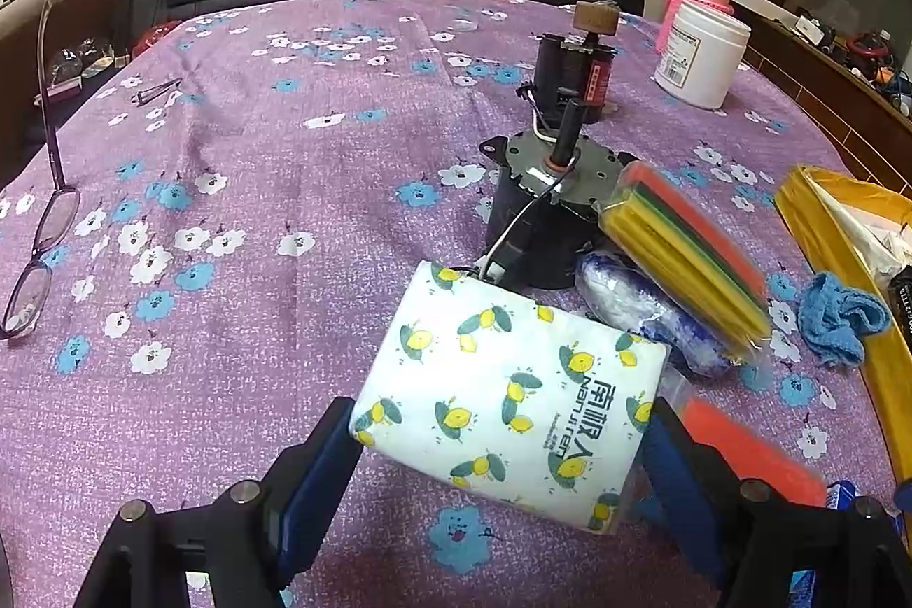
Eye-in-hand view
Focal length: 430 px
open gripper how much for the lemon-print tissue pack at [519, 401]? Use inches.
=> 2.0 in
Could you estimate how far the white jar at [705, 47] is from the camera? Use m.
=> 0.353 m
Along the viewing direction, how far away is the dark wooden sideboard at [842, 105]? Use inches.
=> 29.3 in
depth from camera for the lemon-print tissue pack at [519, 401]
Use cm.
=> 10.1 cm
